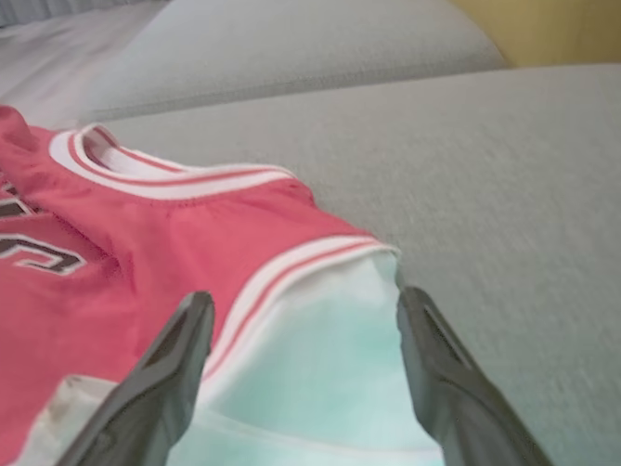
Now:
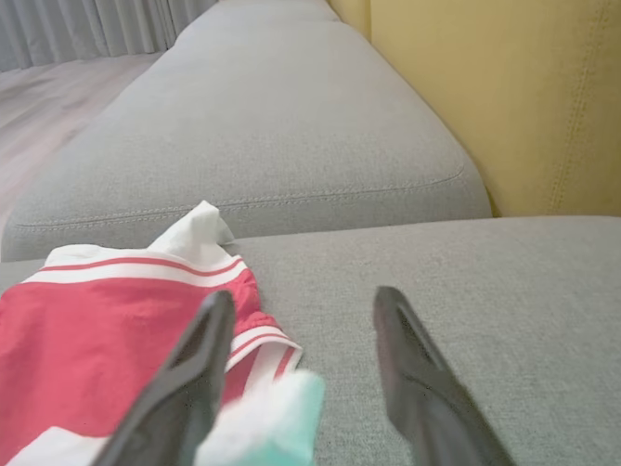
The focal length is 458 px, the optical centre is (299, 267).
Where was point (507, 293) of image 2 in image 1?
[521, 95]
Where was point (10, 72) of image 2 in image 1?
[30, 25]
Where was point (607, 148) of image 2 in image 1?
[615, 12]
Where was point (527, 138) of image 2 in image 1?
[544, 12]
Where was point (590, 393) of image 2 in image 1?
[583, 135]
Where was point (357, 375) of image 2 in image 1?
[405, 136]
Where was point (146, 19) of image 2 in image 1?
out of view
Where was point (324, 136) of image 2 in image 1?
[358, 24]
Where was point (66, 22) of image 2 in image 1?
out of view
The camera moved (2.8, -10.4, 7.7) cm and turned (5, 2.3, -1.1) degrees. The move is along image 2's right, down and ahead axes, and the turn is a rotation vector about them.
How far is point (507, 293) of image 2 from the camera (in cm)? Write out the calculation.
In image 1: (521, 95)
Lens distortion: small
With the camera's turn undone = (521, 95) rotated by (-5, -2.3, 1.1) degrees = (496, 146)
Disparity in y = 146 - 293 = -147 px
Pixels from centre = 146 - 267 = -121 px
Depth = (focal length * move down - pixels from centre * move ahead) / disparity = (458 * (-10.4) - (-121) * 7.7) / (-147) = (-4763.2 - (-931.7)) / (-147) = -3831.5 / (-147) = 26.1 cm
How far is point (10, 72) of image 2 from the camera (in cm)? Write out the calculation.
In image 1: (30, 25)
Lens distortion: small
With the camera's turn undone = (30, 25) rotated by (-5, -2.3, 1.1) degrees = (21, 64)
Disparity in x = 21 - 10 = 11 px
Pixels from centre = 21 - 299 = -278 px
Depth = (focal length * move right - pixels from centre * move ahead) / disparity = (458 * 2.8 - (-278) * 7.7) / 11 = (1282.4 - (-2140.6)) / 11 = 3423 / 11 = 311.2 cm
